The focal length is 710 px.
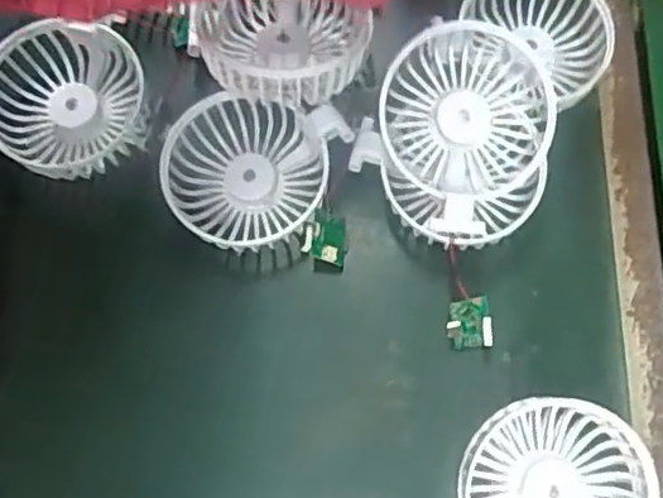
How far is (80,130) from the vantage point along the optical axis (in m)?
0.424

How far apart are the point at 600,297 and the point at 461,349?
3.35 inches

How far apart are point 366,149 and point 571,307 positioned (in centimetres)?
14.5

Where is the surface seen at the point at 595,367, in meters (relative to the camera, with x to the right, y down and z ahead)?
(0.147, 0.066, 0.382)

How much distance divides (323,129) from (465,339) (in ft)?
0.455

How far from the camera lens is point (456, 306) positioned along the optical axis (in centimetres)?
37.3

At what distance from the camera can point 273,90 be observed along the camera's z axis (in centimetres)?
39.6

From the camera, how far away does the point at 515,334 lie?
1.280 feet

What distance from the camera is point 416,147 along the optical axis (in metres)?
0.391

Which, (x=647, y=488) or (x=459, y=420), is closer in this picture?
(x=647, y=488)

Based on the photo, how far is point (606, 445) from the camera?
33.9cm

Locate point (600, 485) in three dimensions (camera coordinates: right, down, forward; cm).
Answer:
(13.3, 11.7, 33.7)

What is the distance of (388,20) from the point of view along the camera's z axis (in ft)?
1.528

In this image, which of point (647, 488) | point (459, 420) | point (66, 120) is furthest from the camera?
point (66, 120)

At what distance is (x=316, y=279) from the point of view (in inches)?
16.26

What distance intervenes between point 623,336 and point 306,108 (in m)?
0.220

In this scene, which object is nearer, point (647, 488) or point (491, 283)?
point (647, 488)

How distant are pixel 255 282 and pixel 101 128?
0.411 feet

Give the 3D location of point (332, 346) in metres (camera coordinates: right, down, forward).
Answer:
(0.001, 0.056, 0.405)

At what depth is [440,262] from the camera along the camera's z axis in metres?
0.403

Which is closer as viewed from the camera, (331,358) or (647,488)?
(647,488)

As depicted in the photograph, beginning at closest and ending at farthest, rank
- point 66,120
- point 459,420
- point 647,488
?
point 647,488
point 459,420
point 66,120

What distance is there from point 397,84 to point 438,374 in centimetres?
16.1
